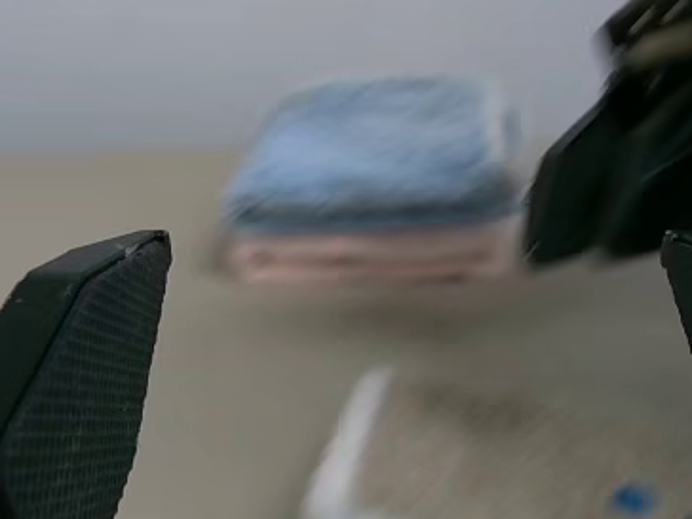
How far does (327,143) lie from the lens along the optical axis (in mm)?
390

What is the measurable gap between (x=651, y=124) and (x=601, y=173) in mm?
19

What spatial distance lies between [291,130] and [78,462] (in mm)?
345

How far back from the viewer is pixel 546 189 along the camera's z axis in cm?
18.5

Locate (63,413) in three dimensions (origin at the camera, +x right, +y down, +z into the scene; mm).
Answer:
(-26, 14, 69)

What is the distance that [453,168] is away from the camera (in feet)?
1.193

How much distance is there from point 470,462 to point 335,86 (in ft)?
0.845

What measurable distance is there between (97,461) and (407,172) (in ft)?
1.005

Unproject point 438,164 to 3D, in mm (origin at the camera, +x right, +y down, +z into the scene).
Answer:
(45, -47, 365)

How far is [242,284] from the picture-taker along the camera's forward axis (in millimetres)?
410

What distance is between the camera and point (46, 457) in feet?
0.216

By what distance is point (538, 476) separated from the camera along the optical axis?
0.258m

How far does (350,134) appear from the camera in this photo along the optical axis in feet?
1.286

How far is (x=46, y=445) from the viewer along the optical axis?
6.6 cm

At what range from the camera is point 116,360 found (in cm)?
8.2

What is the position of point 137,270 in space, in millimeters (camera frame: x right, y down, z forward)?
(-25, 1, 91)

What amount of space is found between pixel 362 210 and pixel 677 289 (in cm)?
30.1
